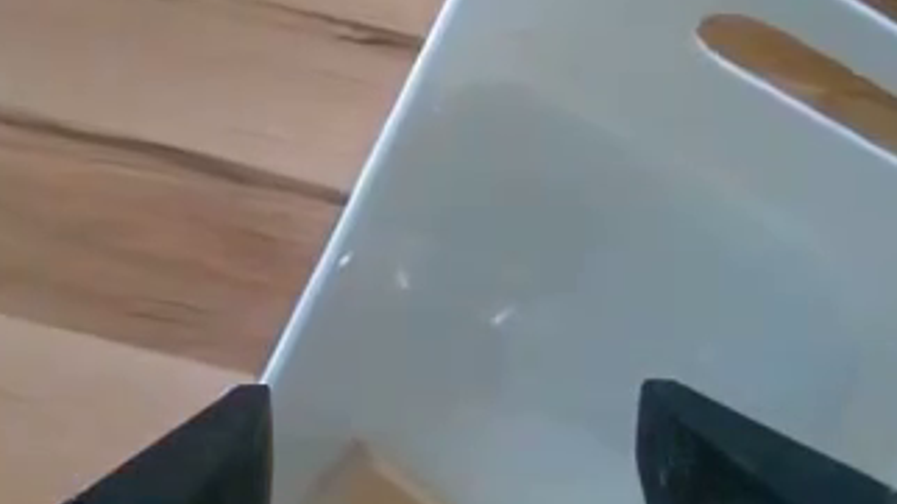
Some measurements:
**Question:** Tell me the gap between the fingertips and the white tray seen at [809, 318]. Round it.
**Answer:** 14 centimeters.

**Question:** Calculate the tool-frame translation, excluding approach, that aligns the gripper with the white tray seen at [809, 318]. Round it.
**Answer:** Right: 9 centimeters, down: 3 centimeters.

